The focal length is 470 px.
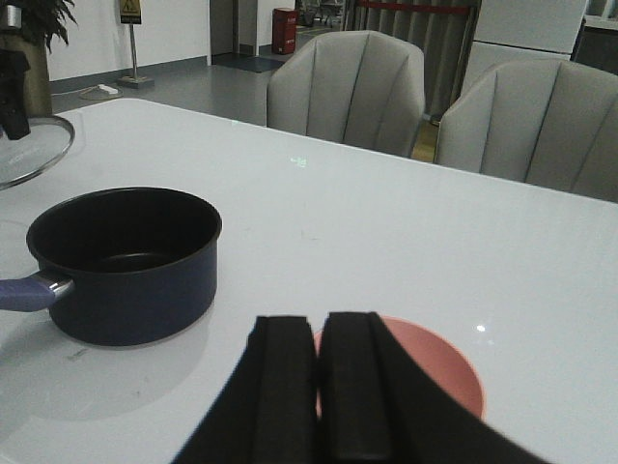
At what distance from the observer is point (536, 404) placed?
41.3 cm

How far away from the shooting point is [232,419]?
0.08 metres

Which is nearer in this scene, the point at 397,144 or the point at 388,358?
the point at 388,358

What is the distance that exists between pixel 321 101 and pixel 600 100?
2.425ft

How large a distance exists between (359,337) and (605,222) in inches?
31.08

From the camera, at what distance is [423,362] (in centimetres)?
39.1

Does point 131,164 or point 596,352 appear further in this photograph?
point 131,164

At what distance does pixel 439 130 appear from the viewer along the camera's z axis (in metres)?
1.24

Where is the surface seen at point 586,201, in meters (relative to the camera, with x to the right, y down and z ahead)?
(0.476, -0.033, 0.815)

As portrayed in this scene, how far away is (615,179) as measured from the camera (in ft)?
3.64

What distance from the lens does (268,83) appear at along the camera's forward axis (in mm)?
1433

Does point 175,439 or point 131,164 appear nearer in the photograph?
point 175,439

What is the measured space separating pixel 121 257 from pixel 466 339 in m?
0.38

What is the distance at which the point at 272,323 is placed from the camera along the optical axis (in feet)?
0.35

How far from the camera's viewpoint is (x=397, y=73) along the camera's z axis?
1.35 metres

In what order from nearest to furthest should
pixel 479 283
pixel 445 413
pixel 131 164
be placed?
pixel 445 413, pixel 479 283, pixel 131 164

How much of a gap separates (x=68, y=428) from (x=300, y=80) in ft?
4.08

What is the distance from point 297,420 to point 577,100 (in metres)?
1.34

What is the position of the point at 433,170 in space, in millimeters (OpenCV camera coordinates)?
(238, -94, 894)

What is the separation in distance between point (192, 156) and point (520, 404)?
2.161 feet

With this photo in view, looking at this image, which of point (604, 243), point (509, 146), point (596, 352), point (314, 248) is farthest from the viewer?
point (509, 146)

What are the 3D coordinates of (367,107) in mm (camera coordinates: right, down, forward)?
(183, -339, 1427)

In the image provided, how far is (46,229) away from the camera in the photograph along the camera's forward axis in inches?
17.50
